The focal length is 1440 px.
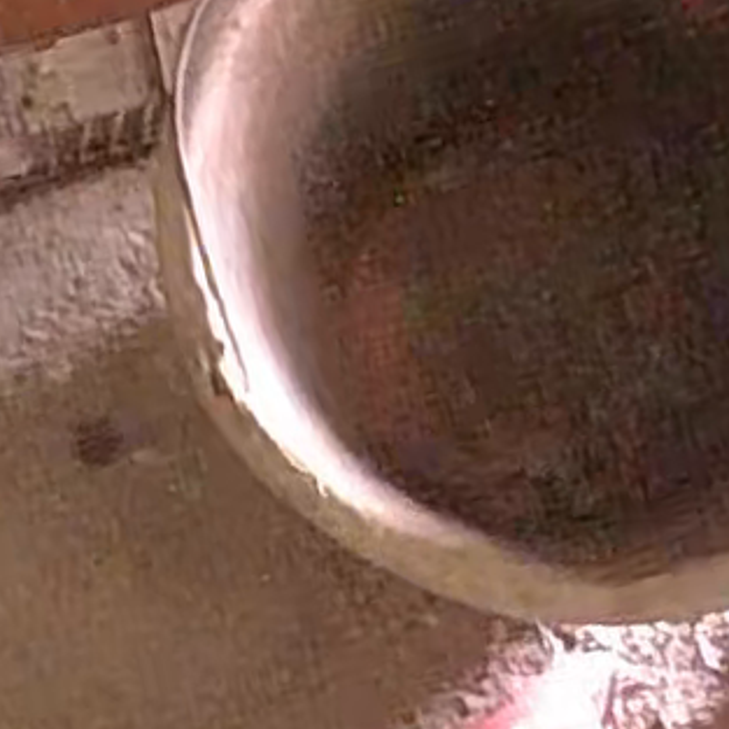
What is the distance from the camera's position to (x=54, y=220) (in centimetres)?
58.8

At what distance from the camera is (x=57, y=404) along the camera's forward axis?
57.1cm

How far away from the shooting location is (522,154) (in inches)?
20.71

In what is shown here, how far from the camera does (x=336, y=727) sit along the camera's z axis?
56.5cm

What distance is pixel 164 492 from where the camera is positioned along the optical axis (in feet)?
1.897

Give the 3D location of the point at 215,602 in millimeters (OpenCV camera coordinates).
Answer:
(-60, 96, 574)

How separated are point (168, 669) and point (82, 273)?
16.4 cm

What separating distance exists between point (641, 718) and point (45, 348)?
0.274m

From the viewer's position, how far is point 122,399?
0.577 metres

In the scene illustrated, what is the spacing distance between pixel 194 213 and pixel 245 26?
0.217 ft

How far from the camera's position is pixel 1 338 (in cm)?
57.1

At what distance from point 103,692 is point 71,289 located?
16.2 cm

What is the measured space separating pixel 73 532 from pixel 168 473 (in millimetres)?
45

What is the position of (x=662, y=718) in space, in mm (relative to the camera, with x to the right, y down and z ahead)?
(113, 136, 564)

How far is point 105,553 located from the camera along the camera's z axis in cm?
57.2

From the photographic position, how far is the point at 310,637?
22.59 inches

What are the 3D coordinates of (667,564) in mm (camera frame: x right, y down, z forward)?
(81, 55, 400)

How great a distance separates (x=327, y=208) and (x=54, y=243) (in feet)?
0.414
